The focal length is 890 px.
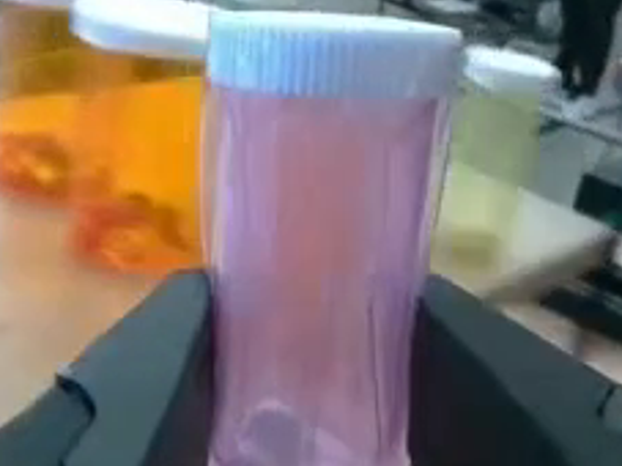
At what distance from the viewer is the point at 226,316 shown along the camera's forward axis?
3.76 inches

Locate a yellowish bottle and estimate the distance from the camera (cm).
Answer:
[491, 154], 27.0 cm

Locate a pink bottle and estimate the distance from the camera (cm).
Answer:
(311, 305), 9.4 cm

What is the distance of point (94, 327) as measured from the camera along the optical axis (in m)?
0.210

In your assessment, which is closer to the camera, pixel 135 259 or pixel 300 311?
pixel 300 311

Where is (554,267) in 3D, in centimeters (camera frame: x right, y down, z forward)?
(8.1, 1.1, 30.6)

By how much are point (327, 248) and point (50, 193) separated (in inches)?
7.72

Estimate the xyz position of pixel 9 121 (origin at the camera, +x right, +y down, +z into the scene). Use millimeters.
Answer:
(-93, -34, 263)

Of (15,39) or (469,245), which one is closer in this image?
(15,39)

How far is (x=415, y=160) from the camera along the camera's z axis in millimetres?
92

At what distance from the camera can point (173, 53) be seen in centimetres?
21.2

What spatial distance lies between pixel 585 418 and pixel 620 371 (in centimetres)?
51.1

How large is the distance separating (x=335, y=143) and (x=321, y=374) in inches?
0.99

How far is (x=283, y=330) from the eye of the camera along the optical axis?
9.4 cm

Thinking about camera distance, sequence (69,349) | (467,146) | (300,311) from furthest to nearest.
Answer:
(467,146) → (69,349) → (300,311)

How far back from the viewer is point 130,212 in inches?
9.27

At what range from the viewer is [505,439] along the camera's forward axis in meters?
0.077

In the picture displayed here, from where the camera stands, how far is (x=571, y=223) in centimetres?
33.9
